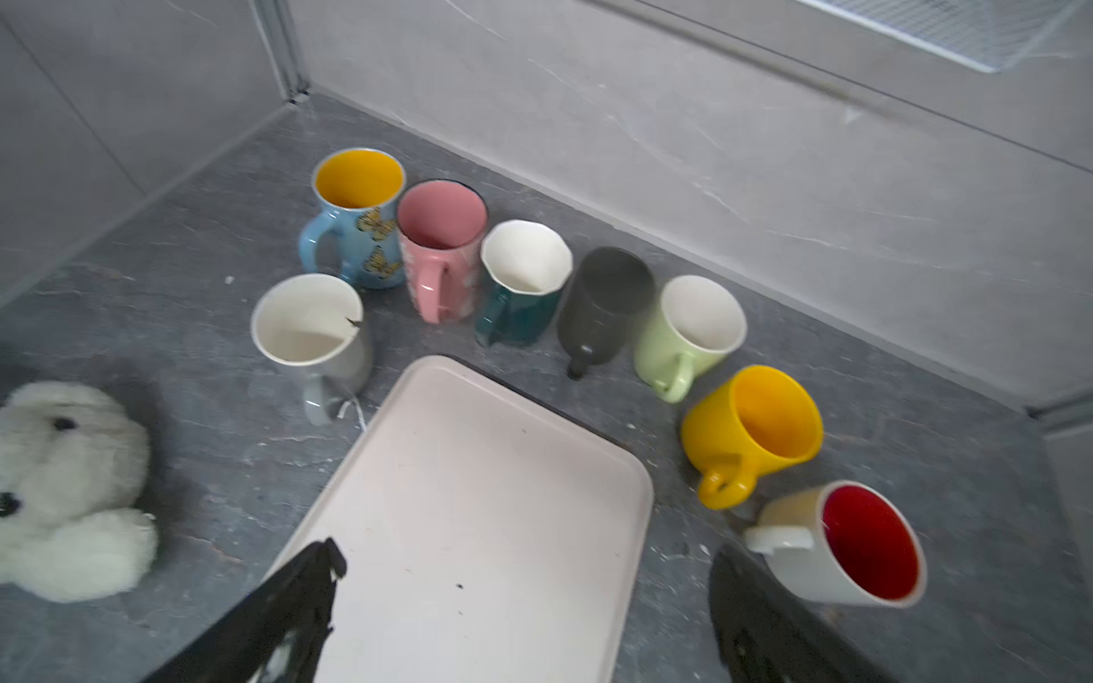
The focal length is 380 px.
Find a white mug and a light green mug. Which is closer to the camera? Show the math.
White mug: pixel (309, 330), depth ~ 33.9 cm
Light green mug: pixel (696, 328), depth ~ 40.0 cm
Depths: 33.9 < 40.0
Answer: white mug
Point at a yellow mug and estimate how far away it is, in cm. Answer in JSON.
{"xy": [760, 425], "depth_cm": 37.5}
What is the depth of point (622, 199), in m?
0.560
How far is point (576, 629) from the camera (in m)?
0.315
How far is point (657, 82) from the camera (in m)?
0.437
